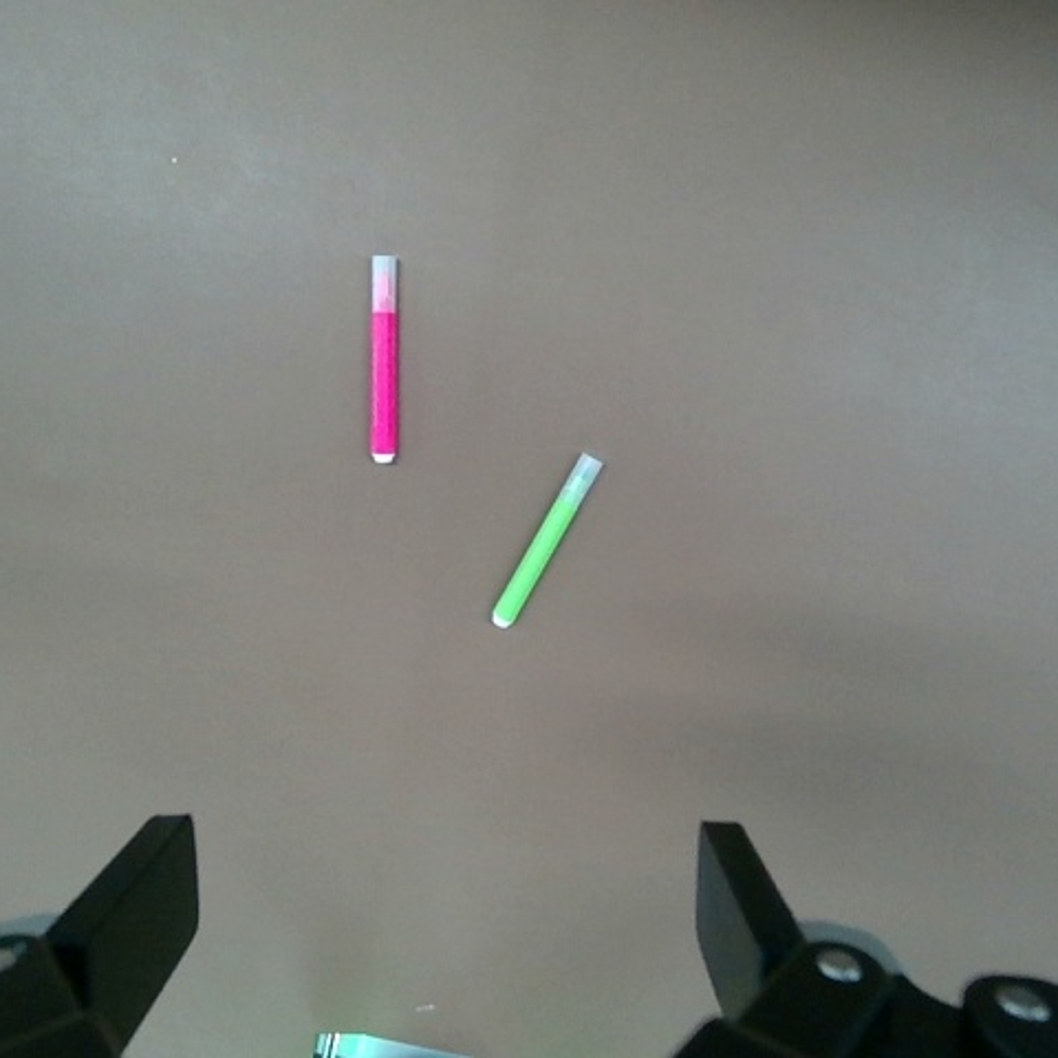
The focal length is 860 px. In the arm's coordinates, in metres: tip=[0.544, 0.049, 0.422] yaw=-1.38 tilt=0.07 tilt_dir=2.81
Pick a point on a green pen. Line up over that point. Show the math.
Green pen: at (558, 519)
Going straight down, the gripper lands at: (511, 510)
Gap right in the image ≈ 0.032 m
Gap up in the image ≈ -0.005 m
Image right, in the arm's axes = (cos(yaw), sin(yaw)) = (cos(-1.38), sin(-1.38)) = (0.190, -0.982)
Image up, in the arm's axes = (-sin(yaw), cos(yaw)) = (0.982, 0.190)
Move = gap right × image right + gap up × image up = 0.032 × (0.190, -0.982) + (-0.005) × (0.982, 0.190) = (0.001, -0.032) m
Target = tip + move = (0.544, 0.049) + (0.001, -0.032) = (0.545, 0.017) m
Length of the move = √(0.001² + (-0.032)²) = 0.032 m
Already lined up (within 0.02 m)? 0.032 ≥ 0.02, so no
